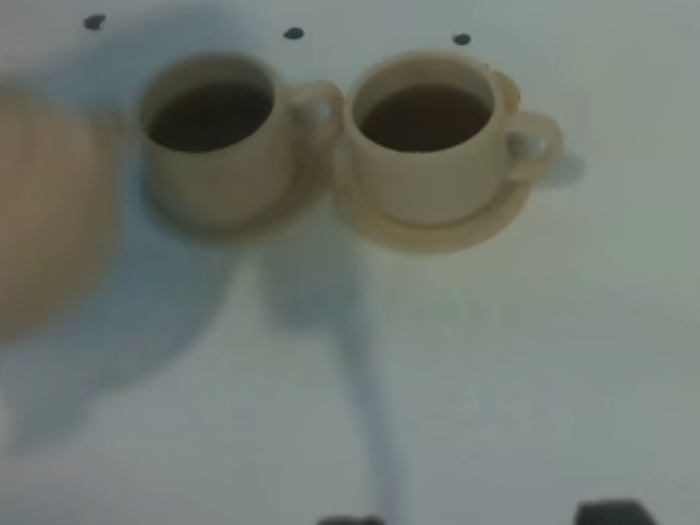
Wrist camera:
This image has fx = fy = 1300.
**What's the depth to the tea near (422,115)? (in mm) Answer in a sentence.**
The z-distance from the camera to the tea near (422,115) is 420 mm.

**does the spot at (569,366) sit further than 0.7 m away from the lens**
No

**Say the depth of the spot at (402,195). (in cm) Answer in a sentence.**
In camera coordinates, the spot at (402,195) has a depth of 40.5 cm.

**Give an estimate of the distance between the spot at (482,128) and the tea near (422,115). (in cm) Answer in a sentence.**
The real-world distance between the spot at (482,128) and the tea near (422,115) is approximately 2.0 cm.

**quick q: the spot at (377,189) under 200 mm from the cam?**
No

